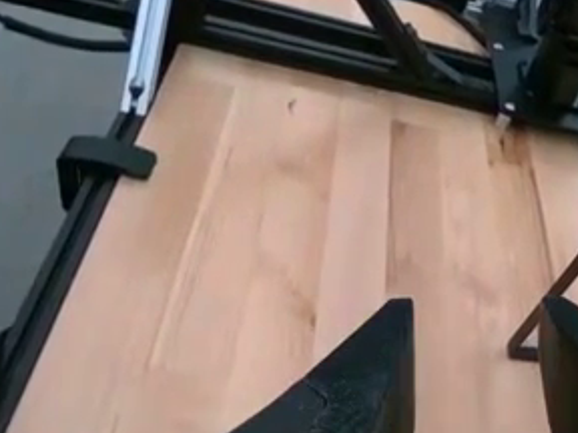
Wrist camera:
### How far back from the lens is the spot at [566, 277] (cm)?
37.2 centimeters

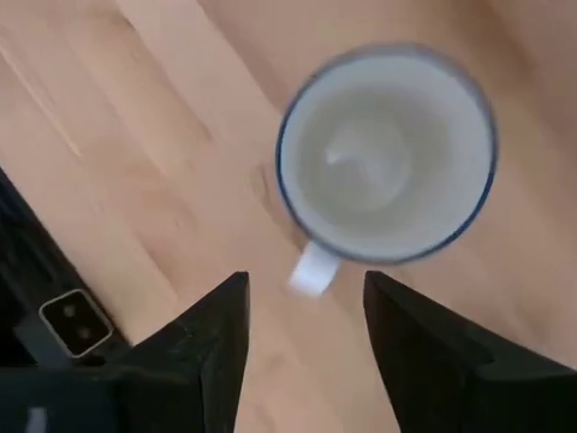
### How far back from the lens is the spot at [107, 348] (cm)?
26.8 centimeters

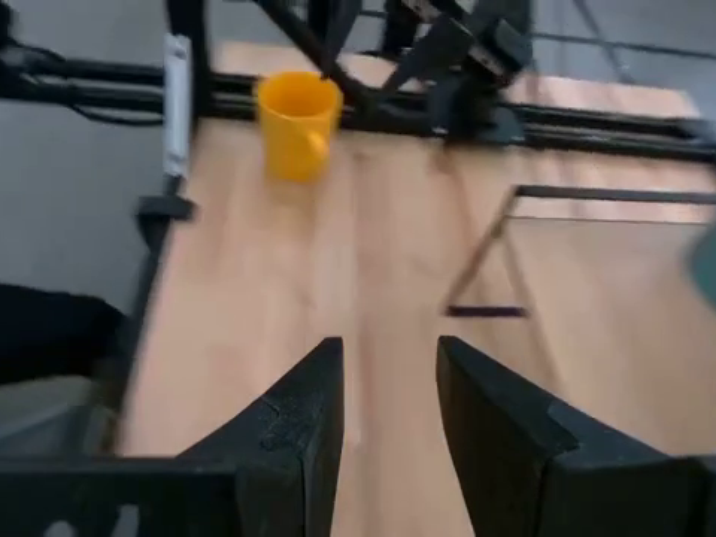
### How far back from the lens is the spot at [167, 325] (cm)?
44.0 centimeters

